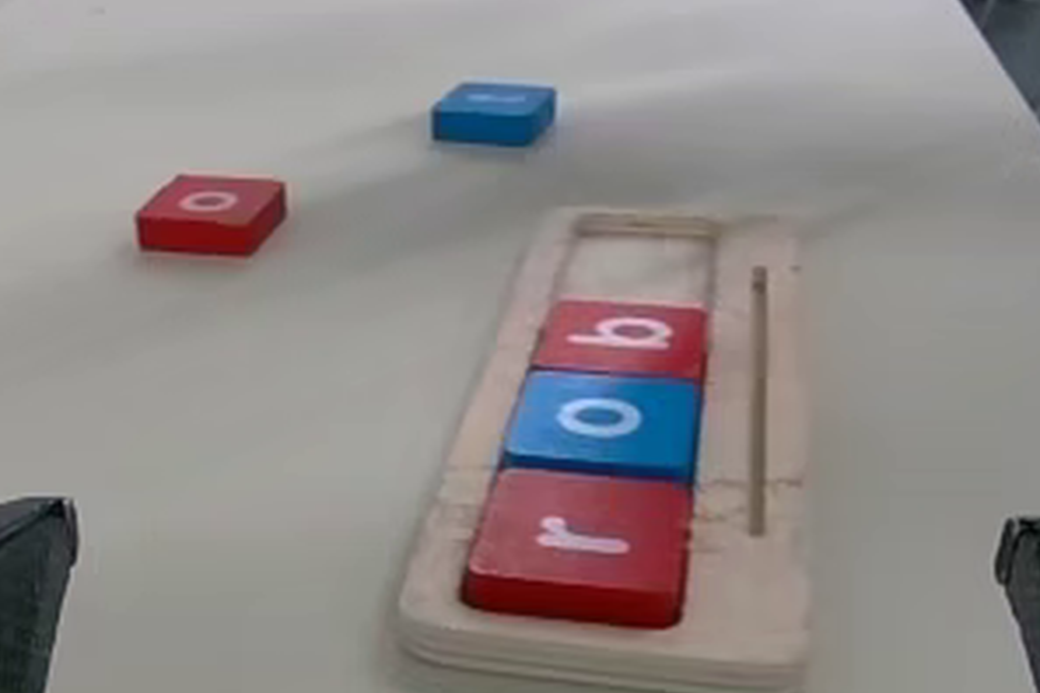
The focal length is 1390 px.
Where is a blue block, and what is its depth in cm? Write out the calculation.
Location: (576, 425)
Edge pixels: (517, 419), (699, 431)
Apparent span = √((699 − 517)² + (431 − 419)²) = 182 px
Real span ≈ 3.0 cm
Depth = focal length × real span / apparent span = 1390 × 3.0 / 182 = 22.9 cm
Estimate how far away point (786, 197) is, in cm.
34.3
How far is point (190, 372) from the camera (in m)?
0.27
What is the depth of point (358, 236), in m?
0.33
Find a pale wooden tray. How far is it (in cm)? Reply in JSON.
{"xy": [740, 638], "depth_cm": 18.5}
